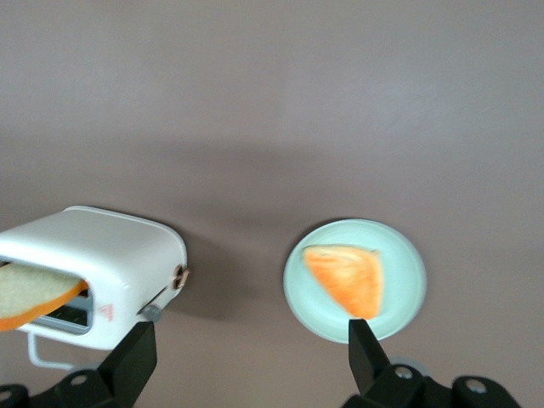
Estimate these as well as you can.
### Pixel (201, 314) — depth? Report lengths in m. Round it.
0.56 m.

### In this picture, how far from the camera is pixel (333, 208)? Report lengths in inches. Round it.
19 in.

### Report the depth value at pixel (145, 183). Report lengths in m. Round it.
0.52 m.

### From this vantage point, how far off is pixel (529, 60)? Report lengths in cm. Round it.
41 cm.

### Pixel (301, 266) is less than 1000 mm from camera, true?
Yes.

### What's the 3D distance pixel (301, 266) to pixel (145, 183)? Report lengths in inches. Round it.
11 in.

